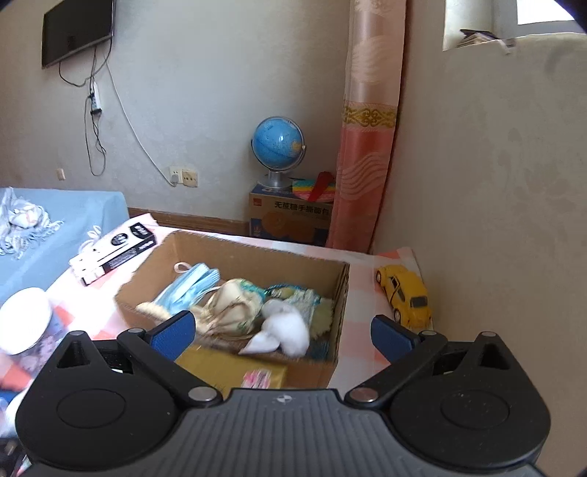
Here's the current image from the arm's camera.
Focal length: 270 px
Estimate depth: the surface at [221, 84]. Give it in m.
It's roughly 1.006 metres from the lens.
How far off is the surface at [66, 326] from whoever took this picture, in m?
The depth is 0.278 metres.
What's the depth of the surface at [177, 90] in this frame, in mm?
It's about 1038 millimetres away.
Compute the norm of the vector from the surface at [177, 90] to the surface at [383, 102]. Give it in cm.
My estimate is 94.4 centimetres.
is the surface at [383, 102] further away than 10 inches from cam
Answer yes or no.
yes
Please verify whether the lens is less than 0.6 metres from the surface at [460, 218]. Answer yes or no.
yes
